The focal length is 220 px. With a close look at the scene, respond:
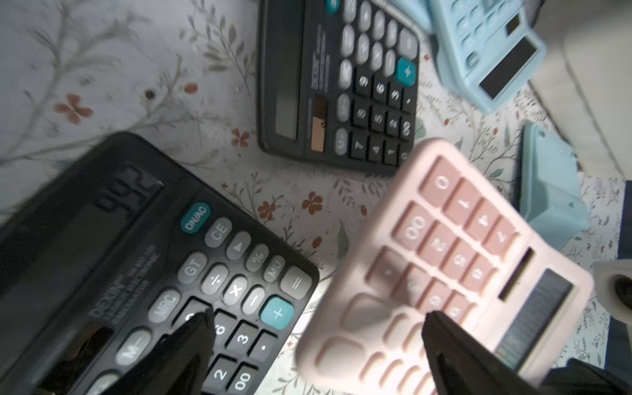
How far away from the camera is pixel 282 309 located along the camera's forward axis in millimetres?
149

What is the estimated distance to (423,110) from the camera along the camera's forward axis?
21.3 cm

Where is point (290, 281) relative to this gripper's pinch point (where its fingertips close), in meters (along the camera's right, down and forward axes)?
(-0.017, 0.003, 0.054)

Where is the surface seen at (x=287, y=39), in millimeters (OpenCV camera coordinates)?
(-16, -82, 123)

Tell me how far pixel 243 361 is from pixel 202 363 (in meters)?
0.07

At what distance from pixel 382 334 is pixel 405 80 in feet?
0.57

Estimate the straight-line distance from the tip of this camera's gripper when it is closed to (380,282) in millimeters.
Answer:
33

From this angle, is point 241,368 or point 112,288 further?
point 241,368

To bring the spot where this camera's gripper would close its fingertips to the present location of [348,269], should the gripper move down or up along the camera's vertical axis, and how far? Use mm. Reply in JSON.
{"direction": "up", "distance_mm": 21}

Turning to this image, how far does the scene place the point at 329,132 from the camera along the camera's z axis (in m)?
0.15

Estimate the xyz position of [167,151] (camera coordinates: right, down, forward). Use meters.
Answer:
(-0.089, -0.026, 0.133)

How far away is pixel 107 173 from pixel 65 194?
1.4cm

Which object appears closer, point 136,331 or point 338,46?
point 136,331

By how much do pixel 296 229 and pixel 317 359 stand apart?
8.5 centimetres

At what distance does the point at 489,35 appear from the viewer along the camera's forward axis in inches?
8.04

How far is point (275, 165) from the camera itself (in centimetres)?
15.9

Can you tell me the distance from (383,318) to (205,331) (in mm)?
77

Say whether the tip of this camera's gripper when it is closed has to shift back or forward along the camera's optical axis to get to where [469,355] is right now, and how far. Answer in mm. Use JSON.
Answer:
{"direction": "back", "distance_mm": 26}

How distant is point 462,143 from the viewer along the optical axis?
0.779 ft

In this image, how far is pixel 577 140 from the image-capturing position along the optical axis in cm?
30.1

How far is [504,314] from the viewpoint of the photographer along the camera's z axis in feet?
0.41

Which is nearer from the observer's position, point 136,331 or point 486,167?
point 136,331

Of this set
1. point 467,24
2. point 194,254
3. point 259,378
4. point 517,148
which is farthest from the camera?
point 517,148

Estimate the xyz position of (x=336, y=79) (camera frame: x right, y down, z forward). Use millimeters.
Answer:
(14, -74, 150)

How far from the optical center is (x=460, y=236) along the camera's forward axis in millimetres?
109

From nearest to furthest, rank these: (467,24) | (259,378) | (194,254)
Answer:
(194,254), (259,378), (467,24)

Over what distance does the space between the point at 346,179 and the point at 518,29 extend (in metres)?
0.23
